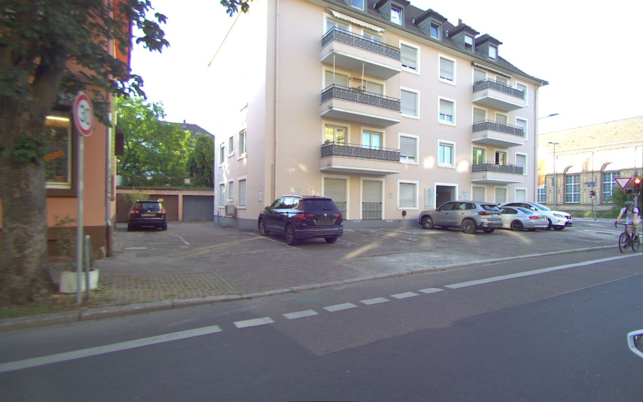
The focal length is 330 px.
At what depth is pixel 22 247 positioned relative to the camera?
15.4ft

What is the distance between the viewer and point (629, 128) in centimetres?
4827

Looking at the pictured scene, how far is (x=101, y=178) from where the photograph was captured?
27.2 feet

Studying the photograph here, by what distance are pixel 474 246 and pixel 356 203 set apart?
7.42 metres

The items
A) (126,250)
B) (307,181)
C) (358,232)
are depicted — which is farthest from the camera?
(307,181)

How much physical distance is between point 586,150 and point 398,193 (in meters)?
47.3

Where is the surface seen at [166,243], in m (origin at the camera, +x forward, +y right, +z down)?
(10.38, -4.96, 1.22)

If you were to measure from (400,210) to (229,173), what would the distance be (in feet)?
34.5

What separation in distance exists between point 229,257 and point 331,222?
3.77m

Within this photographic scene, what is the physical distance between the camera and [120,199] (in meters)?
23.6

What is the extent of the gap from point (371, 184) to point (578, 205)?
49057 millimetres

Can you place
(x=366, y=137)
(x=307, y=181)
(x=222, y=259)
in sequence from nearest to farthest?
(x=222, y=259) → (x=307, y=181) → (x=366, y=137)

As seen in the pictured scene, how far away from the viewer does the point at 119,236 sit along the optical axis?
11.8 metres

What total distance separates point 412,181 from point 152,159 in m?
29.4

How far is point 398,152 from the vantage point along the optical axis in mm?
19695

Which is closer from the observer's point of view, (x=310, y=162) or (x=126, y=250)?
(x=126, y=250)

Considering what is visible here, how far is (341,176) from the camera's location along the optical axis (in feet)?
57.5

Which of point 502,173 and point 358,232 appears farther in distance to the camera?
point 502,173

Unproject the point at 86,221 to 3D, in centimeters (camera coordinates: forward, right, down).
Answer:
(790, -567, 43)

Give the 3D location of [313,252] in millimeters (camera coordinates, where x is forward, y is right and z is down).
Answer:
(9684, -301, 1373)

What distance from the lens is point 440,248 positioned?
10.8 m

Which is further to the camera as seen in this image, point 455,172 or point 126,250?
point 455,172

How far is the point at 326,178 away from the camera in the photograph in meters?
17.1
